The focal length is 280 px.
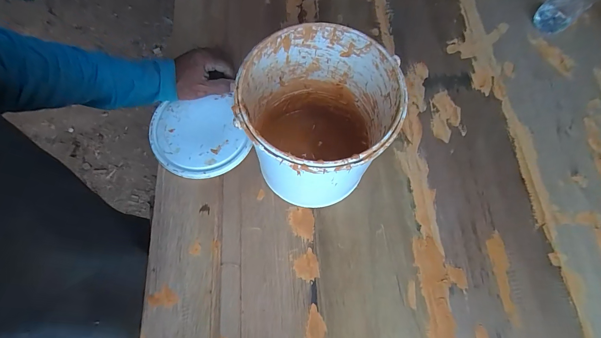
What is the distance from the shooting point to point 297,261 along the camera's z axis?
42.4 centimetres

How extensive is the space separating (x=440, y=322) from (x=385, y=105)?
31.5 cm

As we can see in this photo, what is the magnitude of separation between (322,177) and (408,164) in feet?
0.51

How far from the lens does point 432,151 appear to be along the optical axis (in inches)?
19.39

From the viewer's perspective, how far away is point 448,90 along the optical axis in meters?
0.53

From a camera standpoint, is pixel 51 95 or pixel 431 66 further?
pixel 431 66

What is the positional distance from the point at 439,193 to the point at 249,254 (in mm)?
318

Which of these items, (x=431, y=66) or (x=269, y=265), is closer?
(x=269, y=265)

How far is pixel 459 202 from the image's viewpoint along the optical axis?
46.0cm

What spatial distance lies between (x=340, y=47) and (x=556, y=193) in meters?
0.44

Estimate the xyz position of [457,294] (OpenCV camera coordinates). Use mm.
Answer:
(231, 184, 415)

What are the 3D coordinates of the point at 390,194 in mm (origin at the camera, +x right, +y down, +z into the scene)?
(144, 41, 456)

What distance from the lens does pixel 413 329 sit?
397 millimetres

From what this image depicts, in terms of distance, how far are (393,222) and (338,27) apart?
11.55 inches

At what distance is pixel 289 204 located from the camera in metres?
0.45

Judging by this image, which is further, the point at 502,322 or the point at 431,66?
the point at 431,66

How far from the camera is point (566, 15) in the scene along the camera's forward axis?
0.58 m

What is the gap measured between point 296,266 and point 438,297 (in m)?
0.21

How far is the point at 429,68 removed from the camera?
54.3 centimetres

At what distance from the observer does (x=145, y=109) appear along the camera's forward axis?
4.521ft

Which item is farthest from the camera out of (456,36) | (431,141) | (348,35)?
(456,36)

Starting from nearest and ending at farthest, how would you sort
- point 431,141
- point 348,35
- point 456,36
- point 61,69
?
point 348,35 < point 61,69 < point 431,141 < point 456,36

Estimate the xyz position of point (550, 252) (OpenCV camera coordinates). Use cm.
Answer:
(38.8, 12.9, 43.9)
